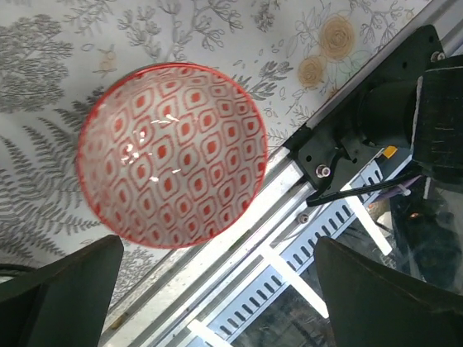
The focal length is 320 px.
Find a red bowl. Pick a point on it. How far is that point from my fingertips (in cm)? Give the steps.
Where the fingertips would meet: pixel (217, 242), depth ≈ 14.9 cm
Red bowl: pixel (172, 154), depth ≈ 24.1 cm
Forward = object depth - fingertip depth = 24.1 - 14.9 = 9.2 cm
Right of the fingertips ≈ -3.6 cm
Down from the fingertips ≈ -5.4 cm
Total distance = √(forward² + right² + down²) = √(9.2² + (-3.6)² + (-5.4)²) = 11.3 cm
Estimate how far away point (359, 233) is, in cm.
37.5
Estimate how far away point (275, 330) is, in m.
0.370
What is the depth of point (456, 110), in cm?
21.1
